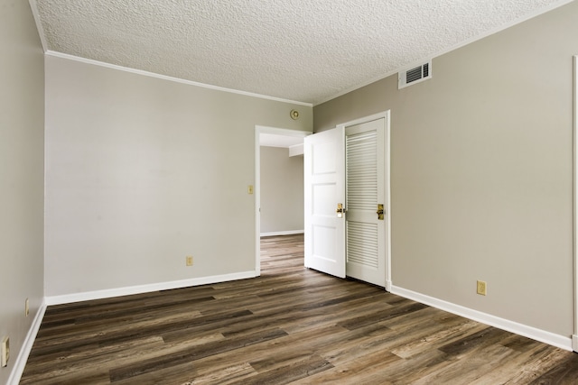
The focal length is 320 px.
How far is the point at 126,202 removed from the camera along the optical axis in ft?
12.0

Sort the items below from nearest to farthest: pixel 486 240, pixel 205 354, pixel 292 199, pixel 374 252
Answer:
1. pixel 205 354
2. pixel 486 240
3. pixel 374 252
4. pixel 292 199

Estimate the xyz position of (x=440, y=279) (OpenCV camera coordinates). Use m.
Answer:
(1.51, 0.87, 3.23)

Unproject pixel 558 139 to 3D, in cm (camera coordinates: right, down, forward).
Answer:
(199, -39, 239)

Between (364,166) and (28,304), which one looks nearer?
(28,304)

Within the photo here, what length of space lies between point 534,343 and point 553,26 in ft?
7.82

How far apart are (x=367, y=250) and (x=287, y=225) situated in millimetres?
5418

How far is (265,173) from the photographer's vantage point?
30.1ft

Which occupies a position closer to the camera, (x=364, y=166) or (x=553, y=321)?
(x=553, y=321)

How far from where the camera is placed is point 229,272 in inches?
171

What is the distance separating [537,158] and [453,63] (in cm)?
120

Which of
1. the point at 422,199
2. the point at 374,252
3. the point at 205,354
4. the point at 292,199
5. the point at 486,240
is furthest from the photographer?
the point at 292,199

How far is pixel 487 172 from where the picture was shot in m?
2.83

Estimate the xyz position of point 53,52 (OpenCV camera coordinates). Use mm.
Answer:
(-2379, -1415, 3277)

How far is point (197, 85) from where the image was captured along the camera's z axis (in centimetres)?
412

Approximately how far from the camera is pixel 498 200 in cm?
275

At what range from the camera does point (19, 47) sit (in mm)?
2098

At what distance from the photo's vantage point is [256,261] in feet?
14.9

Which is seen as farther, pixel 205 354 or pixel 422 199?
pixel 422 199

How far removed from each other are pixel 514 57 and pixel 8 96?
355 cm

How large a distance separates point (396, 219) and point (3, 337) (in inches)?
134

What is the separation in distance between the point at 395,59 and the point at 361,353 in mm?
2838

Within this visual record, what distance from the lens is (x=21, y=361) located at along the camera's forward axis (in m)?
2.04
